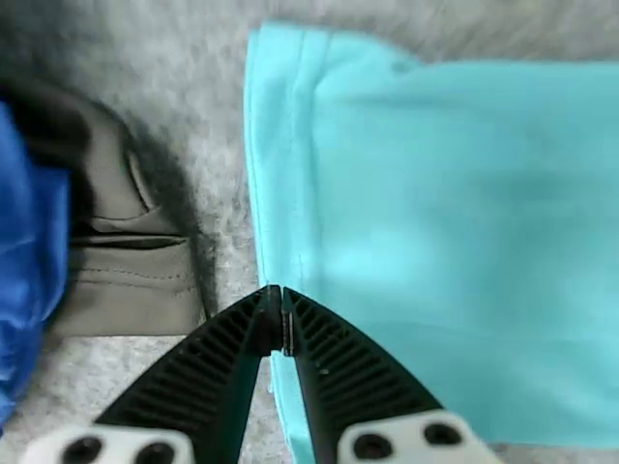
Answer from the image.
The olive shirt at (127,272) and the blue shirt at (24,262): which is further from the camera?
olive shirt

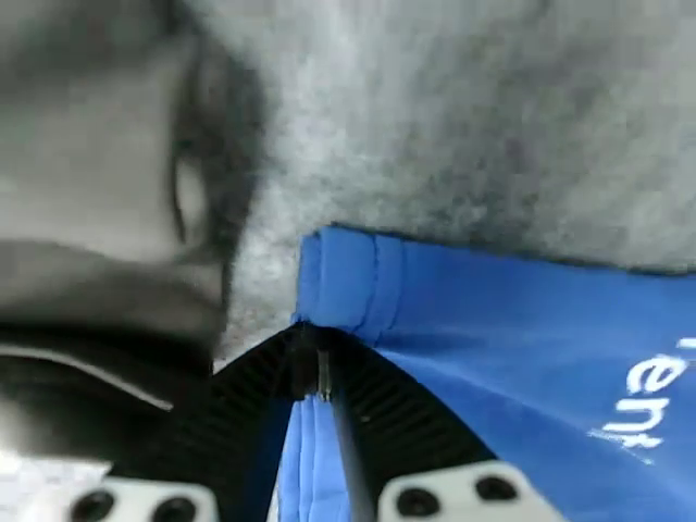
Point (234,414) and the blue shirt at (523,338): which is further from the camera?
blue shirt at (523,338)

